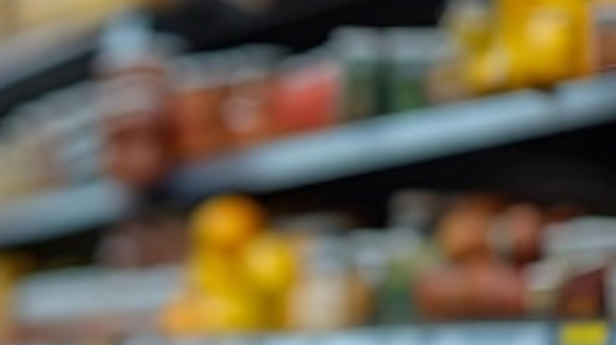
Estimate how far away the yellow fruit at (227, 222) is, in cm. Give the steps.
Edge pixels: (190, 221), (265, 221)
Actual size ≈ 15.9 cm
Size in the image = 265 - 190 = 75 px
Focal length ≈ 2200 px
Distance from the camera = focal length × actual size / size in the image = 2200 × 15.9 / 75 = 466.4 cm
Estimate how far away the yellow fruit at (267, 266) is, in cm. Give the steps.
Edge pixels: (273, 230), (273, 293)
Actual size ≈ 12.7 cm
Size in the image = 293 - 230 = 63 px
Distance from the camera = focal length × actual size / size in the image = 2200 × 12.7 / 63 = 443.5 cm
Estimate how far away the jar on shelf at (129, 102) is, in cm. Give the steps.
Edge pixels: (130, 13), (138, 192)
Actual size ≈ 39.7 cm
Size in the image = √((138 - 130)² + (192 - 13)²) = 179 px
Distance from the camera = focal length × actual size / size in the image = 2200 × 39.7 / 179 = 487.9 cm
